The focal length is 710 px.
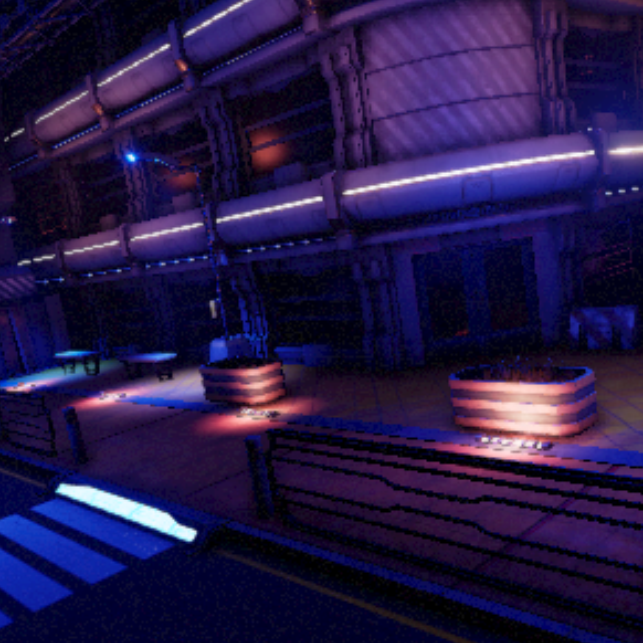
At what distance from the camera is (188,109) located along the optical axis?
838 inches

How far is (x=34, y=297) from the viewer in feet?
91.9

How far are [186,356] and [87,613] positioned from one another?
16.7 meters

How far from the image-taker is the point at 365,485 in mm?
9545

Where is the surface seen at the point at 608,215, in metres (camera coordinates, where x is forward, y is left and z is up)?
(18.53, -7.50, 2.69)

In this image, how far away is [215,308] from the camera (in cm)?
1987

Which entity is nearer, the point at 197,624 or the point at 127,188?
the point at 197,624

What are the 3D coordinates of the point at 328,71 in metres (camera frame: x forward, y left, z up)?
(16.44, -0.17, 5.56)

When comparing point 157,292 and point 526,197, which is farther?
point 157,292

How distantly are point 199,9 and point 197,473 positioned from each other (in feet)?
43.8

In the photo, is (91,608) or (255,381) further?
(255,381)

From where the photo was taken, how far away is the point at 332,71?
53.8 feet

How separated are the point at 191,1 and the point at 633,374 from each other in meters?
14.8

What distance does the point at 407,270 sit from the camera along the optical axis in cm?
1658

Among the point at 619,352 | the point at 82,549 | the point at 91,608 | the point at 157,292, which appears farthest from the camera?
the point at 157,292

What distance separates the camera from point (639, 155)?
17.2 m

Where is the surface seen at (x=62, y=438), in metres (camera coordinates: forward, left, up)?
(15.36, 5.62, -2.61)

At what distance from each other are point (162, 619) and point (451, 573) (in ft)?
9.93

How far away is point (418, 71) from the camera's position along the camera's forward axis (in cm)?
1557

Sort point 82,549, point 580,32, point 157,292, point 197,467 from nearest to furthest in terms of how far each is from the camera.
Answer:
point 82,549, point 197,467, point 580,32, point 157,292

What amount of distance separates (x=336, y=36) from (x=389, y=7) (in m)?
1.59

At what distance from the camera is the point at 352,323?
60.0 feet

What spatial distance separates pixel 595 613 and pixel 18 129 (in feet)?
89.6
